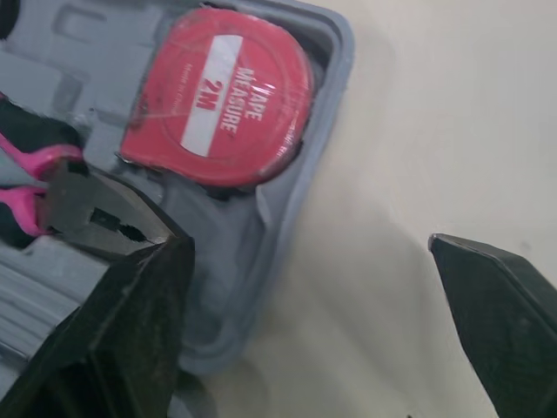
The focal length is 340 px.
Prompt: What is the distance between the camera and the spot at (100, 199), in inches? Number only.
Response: 4.7

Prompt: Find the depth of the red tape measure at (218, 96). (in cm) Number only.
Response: 10.8

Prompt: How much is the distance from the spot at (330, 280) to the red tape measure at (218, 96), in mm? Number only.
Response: 71

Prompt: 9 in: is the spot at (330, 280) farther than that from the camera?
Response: no

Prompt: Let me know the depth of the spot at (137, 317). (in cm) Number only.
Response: 6.2

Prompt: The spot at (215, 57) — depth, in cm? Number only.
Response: 11.0

